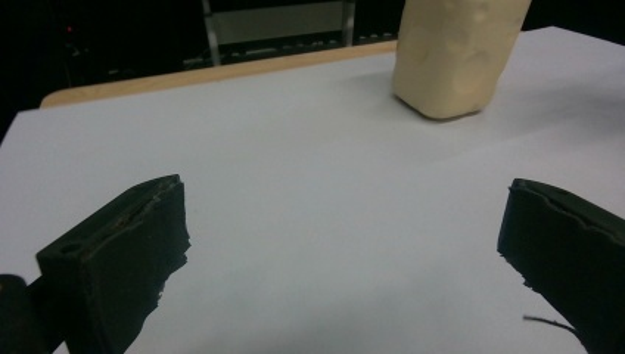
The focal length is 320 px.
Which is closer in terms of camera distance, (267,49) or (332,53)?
(332,53)

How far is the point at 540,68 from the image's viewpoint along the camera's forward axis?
416mm

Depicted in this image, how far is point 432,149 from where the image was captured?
274 mm

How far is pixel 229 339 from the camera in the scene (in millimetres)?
152

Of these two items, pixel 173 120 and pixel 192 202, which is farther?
pixel 173 120

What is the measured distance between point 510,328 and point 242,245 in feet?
0.49

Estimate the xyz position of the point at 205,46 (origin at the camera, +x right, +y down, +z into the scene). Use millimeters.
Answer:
(-514, -636, 1551)

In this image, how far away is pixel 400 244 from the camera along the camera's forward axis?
0.644 ft

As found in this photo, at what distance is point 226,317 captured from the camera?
0.525 feet

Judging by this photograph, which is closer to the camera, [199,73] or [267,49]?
[199,73]

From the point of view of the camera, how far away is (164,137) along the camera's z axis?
28.1cm

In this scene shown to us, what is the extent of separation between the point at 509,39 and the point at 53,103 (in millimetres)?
480

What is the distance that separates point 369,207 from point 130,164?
0.620ft

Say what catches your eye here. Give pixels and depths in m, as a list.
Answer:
- cup [453, 56]: 0.262 m

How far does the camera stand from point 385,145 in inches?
10.88

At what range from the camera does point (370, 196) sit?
22.8 cm

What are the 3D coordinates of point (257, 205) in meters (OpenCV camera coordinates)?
(-0.037, 0.020, 0.220)

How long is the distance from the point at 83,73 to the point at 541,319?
1.64 meters
